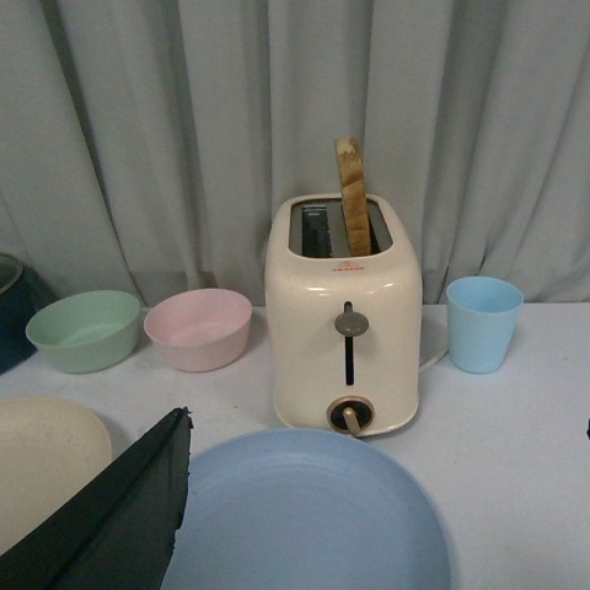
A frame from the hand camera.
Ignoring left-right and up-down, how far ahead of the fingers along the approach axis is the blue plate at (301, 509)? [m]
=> approx. 0.165 m
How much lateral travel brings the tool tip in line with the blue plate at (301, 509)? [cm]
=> left: 3.1 cm
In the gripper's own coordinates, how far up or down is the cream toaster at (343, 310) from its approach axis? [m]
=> down: 0.119 m
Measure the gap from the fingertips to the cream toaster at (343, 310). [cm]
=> approx. 26.4 cm
